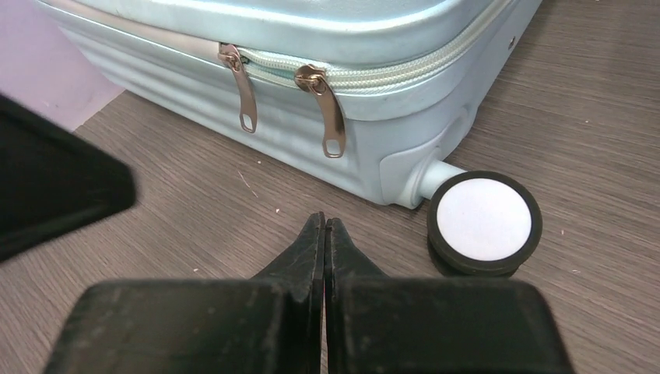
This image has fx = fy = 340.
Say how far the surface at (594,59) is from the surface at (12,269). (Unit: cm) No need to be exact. 52 cm
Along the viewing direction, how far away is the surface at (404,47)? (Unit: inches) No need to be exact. 5 in
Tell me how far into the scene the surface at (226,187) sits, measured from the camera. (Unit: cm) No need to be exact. 28 cm
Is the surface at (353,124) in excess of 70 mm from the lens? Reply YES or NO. YES
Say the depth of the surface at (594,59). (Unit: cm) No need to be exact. 28 cm
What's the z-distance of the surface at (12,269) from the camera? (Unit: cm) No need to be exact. 28 cm
